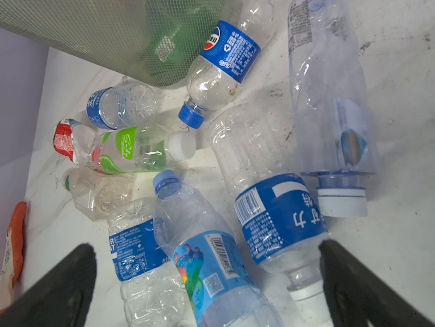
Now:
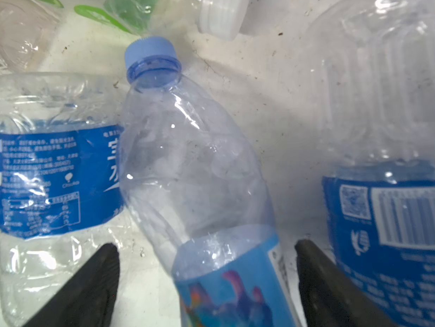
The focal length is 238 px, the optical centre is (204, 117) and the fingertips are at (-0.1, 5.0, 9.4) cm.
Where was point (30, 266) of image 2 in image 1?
[132, 293]
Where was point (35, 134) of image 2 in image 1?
[124, 230]
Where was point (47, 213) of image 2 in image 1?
[133, 264]
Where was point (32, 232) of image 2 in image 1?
[130, 275]
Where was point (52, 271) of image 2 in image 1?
[140, 293]
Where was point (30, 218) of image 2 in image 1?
[128, 268]
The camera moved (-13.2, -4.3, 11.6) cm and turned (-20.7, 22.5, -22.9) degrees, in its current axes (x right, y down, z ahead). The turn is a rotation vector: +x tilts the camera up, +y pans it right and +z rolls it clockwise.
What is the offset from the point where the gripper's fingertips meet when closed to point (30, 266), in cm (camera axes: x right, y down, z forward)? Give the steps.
Match in image 1: (132, 293)
Lens distortion: small, but non-square pixels can throw off triangulation
Depth by eye: about 11.5 cm
Right of the camera: about -8.5 cm
Down from the camera: about 6.7 cm
From the fingertips = (right, down, depth) - fingertips = (-8.5, 6.7, 11.5) - (-0.1, 5.0, 9.4) = (-8.4, 1.7, 2.1) cm
Between the fingers? no
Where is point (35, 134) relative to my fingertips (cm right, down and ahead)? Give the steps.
Match in image 1: (124, 230)
Lens distortion: small
With the camera's turn undone = (124, 230) rotated by (20.7, -22.5, 22.9) degrees = (-19, 88)
Shift in x = -19 - 35 = -54 px
Pixels from centre = -19 - 204 = -223 px
Depth = (focal length * move right - pixels from centre * move ahead) / shift = (238 * (-13.2) - (-223) * 11.6) / (-54) = (-3141.6 - (-2586.8)) / (-54) = -554.8 / (-54) = 10.3 cm
Right of the camera = (x - centre x) * depth / focal length = (35 - 204) * 10.3 / 238 = -7.3 cm
Down from the camera = (y - centre y) * depth / focal length = (134 - 117) * 10.3 / 238 = 0.7 cm
From the fingertips = (right, down, depth) - fingertips = (-7.3, 0.7, 10.3) - (-0.1, 5.0, 9.4) = (-7.2, -4.3, 0.9) cm
Between the fingers? no
